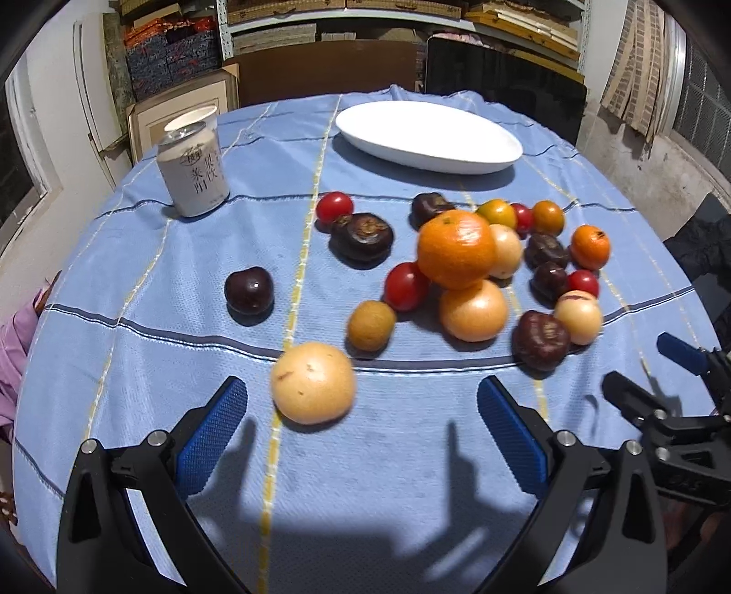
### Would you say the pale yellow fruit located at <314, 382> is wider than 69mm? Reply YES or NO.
NO

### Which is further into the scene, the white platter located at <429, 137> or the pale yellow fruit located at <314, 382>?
The white platter

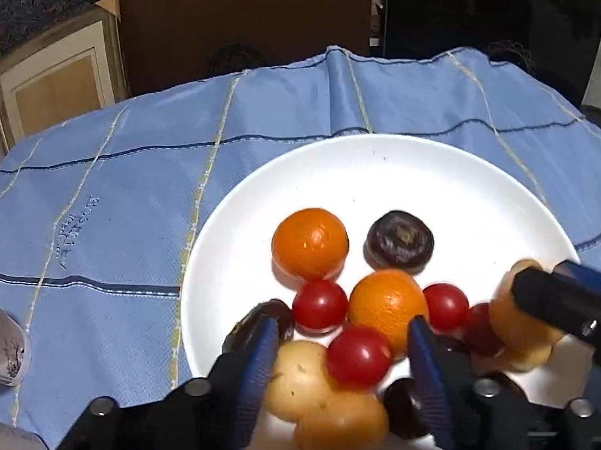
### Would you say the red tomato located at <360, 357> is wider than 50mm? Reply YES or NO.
NO

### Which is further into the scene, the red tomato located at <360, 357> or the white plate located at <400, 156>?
The white plate

